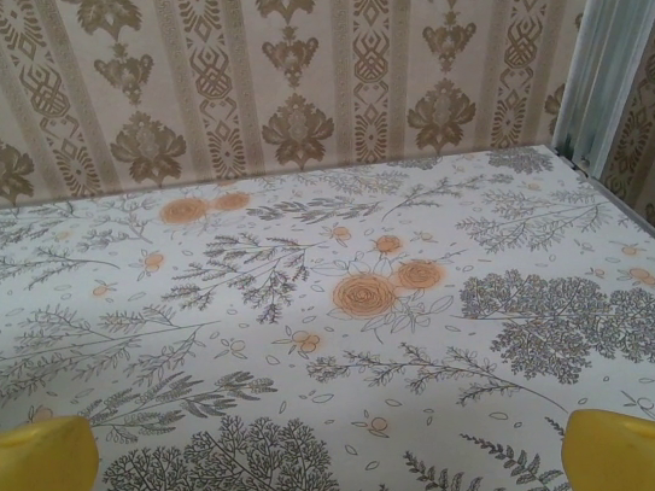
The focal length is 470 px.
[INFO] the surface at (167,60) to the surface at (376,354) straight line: 300 millimeters.
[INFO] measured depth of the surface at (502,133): 482 millimeters.
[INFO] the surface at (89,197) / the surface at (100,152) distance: 53 millimeters.
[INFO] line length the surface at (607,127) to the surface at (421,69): 187 millimeters.
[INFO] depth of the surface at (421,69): 432 millimeters.
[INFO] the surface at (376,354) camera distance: 262 millimeters.
